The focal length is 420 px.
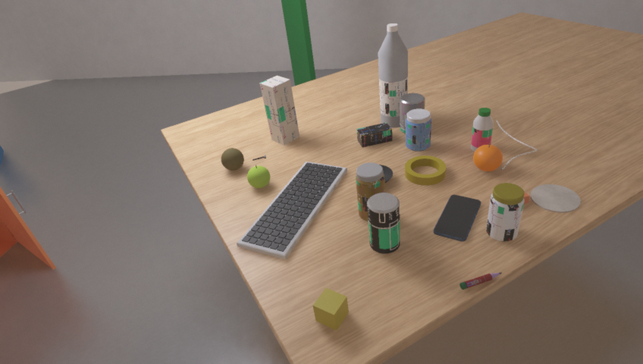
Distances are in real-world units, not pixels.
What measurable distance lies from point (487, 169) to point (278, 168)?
57.5 cm

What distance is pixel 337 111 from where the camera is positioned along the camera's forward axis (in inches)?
58.96

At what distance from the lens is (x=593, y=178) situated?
1027mm

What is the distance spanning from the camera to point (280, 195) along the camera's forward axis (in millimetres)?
1094

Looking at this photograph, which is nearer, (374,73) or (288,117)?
(288,117)

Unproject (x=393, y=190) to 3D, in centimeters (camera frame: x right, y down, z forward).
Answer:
(18.5, 2.3, 108.1)

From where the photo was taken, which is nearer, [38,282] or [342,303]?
[342,303]

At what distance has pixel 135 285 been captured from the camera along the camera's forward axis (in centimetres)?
185.8

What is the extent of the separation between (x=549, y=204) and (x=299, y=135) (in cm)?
74.9

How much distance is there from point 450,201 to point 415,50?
1119 mm

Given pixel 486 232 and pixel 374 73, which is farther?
pixel 374 73

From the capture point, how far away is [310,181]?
112.8 centimetres

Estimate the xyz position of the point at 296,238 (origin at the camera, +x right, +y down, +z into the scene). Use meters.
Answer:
(-0.056, 0.129, 0.956)

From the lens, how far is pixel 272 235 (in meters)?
0.971

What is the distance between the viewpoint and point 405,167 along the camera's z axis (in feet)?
3.670

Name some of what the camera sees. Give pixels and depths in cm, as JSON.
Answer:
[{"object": "jar", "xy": [418, 130], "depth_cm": 117.2}, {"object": "bottle", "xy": [392, 76], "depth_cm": 125.0}, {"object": "keyboard", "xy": [293, 210], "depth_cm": 103.7}]

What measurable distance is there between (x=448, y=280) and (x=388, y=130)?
55.8 cm

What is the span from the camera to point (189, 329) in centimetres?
163.2
